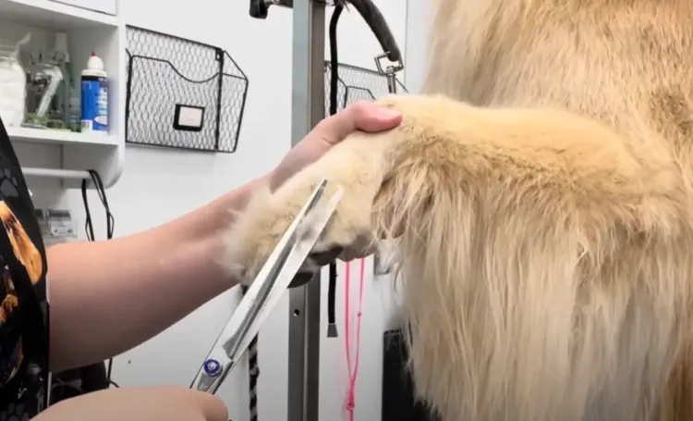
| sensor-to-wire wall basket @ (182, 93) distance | 7.5 feet. |
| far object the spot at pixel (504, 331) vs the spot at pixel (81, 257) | The spot at pixel (81, 257). |
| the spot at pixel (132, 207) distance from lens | 7.2 feet. |
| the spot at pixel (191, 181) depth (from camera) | 7.7 feet. |
